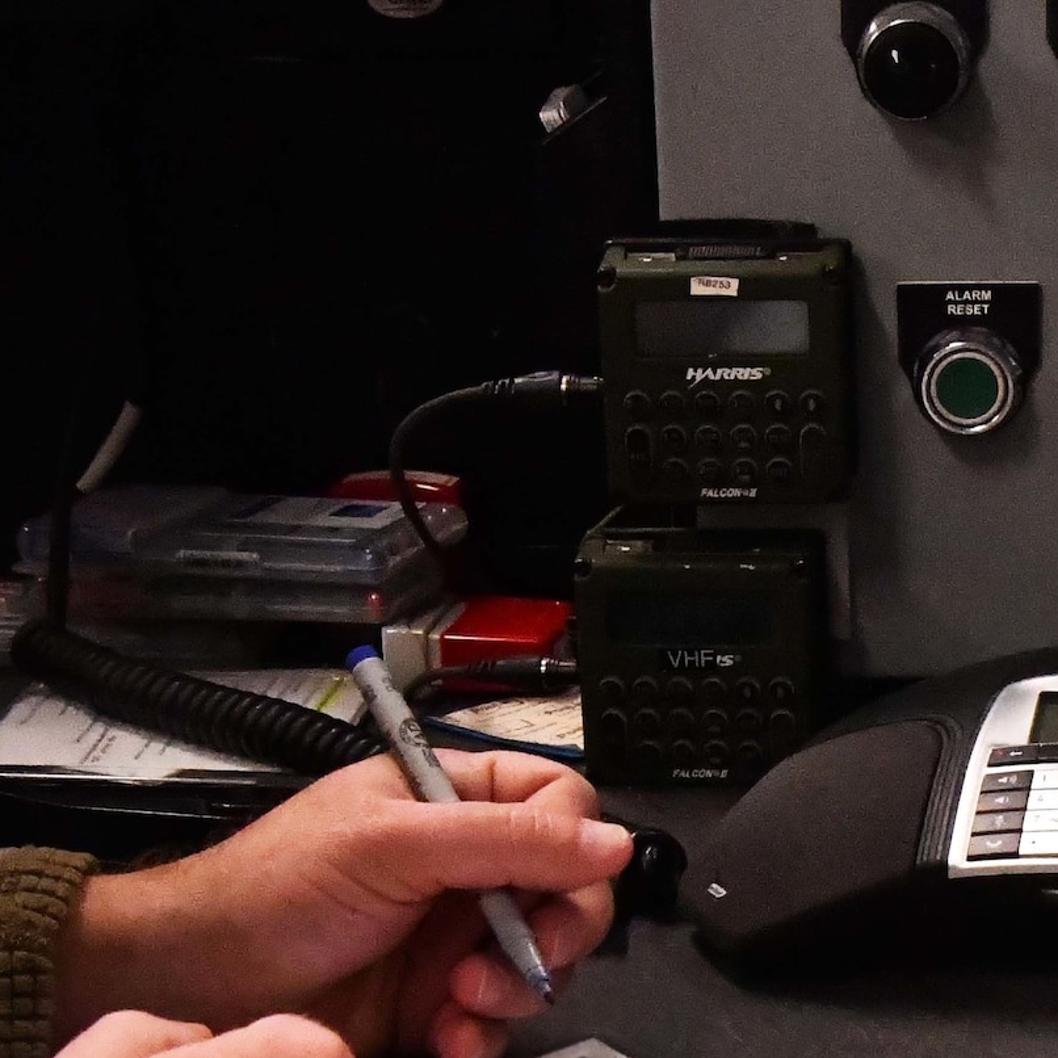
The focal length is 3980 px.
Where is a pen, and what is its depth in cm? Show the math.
Position in the image: (444, 794)
Edge pixels: (357, 650), (551, 1002)
Span in the image = sqrt((551 - 357)^2 + (1002 - 650)^2) = 402 px
Actual span: about 12.9 cm
Depth = focal length * actual span / span in the image = 3980 * 12.9 / 402 = 127.7 cm
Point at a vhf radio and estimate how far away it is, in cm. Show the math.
Position in the image: (727, 366)
Edge pixels: (722, 219), (730, 503)
Span in the image = sqrt((730 - 722)^2 + (503 - 219)^2) = 284 px
Actual span: about 10.5 cm
Depth = focal length * actual span / span in the image = 3980 * 10.5 / 284 = 147.1 cm
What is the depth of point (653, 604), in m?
1.48
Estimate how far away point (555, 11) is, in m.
1.66
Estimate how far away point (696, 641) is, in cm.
148.6
